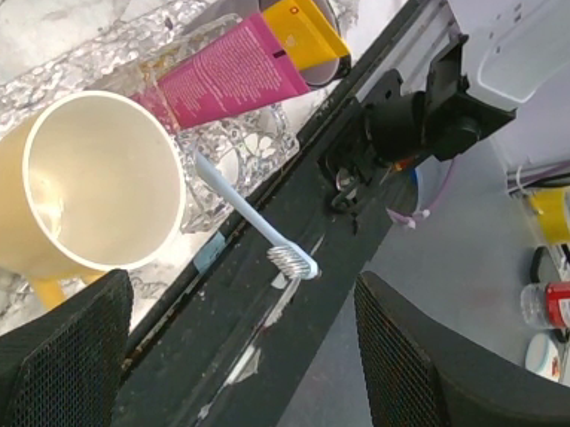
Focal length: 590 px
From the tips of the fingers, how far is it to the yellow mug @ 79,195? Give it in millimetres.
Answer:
209 millimetres.
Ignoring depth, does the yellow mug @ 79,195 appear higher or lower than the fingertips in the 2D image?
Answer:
Higher.
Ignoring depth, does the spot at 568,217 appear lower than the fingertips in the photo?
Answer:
No.
